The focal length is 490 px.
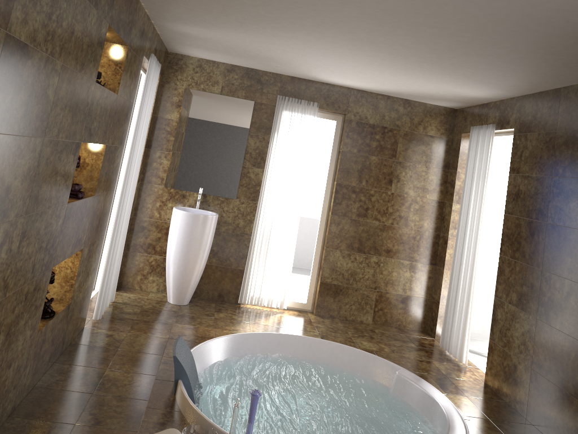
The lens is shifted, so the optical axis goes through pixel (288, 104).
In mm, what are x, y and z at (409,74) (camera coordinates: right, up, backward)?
(1080, 272, -4372)

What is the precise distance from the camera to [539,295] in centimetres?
368

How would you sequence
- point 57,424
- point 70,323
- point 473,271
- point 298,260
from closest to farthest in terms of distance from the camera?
point 57,424, point 70,323, point 473,271, point 298,260

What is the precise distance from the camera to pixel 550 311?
139 inches

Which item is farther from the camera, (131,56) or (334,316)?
(334,316)

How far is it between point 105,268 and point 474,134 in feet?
12.2

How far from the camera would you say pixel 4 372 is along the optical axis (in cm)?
231

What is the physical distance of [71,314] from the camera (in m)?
3.34

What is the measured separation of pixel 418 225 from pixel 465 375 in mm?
1575

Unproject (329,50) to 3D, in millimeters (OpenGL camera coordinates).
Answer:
(339, 447, -4039)

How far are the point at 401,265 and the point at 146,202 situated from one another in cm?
285

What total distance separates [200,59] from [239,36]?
1355 millimetres

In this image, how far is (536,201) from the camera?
393cm

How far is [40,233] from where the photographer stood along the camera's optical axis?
8.00 ft

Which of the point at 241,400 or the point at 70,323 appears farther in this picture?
the point at 70,323

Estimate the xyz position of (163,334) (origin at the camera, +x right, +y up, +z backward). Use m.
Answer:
(-1.01, -1.86, -3.94)

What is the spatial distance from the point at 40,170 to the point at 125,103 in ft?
4.88

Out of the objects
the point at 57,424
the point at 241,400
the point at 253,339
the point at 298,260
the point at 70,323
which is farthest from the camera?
the point at 298,260

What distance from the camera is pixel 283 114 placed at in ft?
17.6

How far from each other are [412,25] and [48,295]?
2.98 metres

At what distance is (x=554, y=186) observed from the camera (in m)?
3.75

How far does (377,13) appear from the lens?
2.96 metres

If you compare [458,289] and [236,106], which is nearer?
[458,289]
